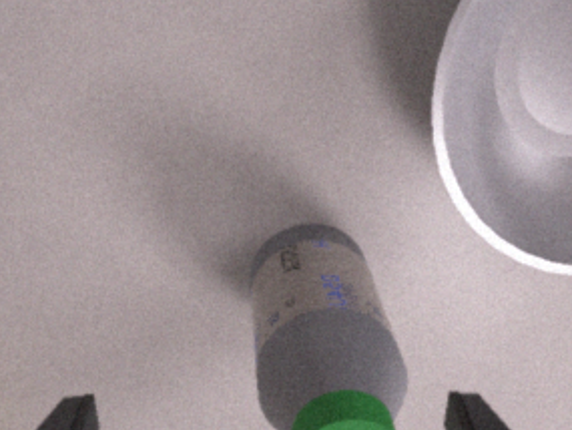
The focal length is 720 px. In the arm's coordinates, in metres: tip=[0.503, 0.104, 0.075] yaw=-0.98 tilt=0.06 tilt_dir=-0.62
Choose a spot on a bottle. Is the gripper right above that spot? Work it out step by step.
Bottle: pixel (328, 360)
Going straight down, the gripper lands at: (245, 142)
Gap right in the picture ~ 0.020 m
Gap up in the picture ~ -0.039 m
Picture right, in the arm's axes = (cos(yaw), sin(yaw)) = (cos(-0.98), sin(-0.98)) = (0.557, -0.830)
Picture up, in the arm's axes = (-sin(yaw), cos(yaw)) = (0.830, 0.557)
Move = gap right * picture right + gap up * picture up = 0.020 * (0.557, -0.830) + (-0.039) * (0.830, 0.557) = (-0.021, -0.038) m
Goal = tip + move = (0.503, 0.104) + (-0.021, -0.038) = (0.482, 0.066) m
Distance to move = sqrt((-0.021)**2 + (-0.038)**2) = 0.043 m
Lined up (within 0.02 m)? 0.043 >= 0.02, so no
